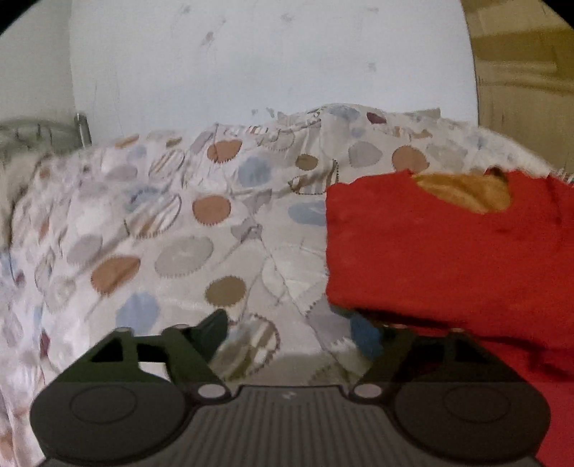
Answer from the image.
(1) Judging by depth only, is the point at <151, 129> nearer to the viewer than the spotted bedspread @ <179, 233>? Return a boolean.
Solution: False
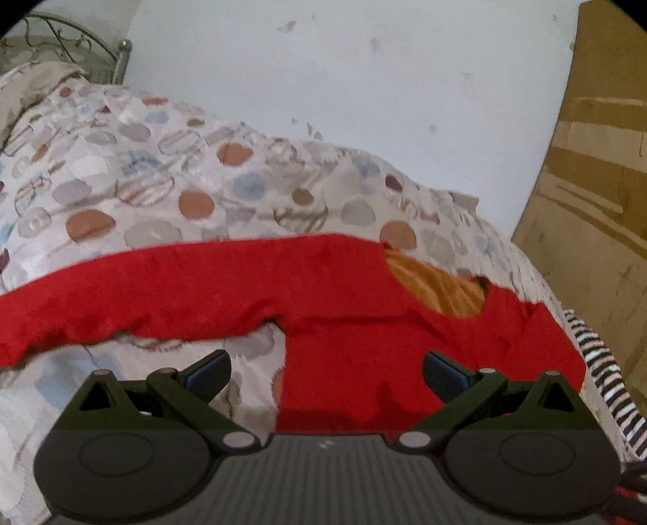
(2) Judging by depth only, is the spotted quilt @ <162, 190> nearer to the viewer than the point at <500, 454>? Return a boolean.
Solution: False
